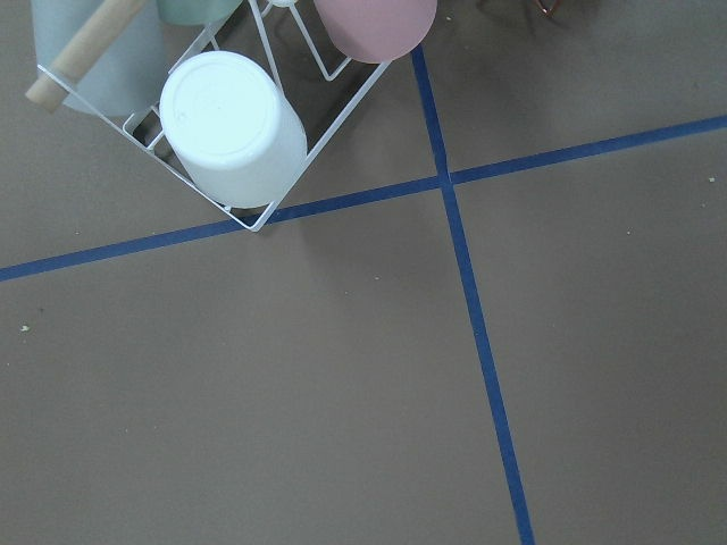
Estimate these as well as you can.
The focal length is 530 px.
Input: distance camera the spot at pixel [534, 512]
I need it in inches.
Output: 15.3 in
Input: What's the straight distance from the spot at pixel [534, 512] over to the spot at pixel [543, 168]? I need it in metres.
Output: 0.259 m
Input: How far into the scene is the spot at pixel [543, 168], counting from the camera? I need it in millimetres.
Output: 410 mm
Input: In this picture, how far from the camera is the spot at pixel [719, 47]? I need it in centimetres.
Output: 41.2 cm
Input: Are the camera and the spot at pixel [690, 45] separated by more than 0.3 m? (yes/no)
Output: Yes
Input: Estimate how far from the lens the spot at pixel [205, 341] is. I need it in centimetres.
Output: 40.9 cm
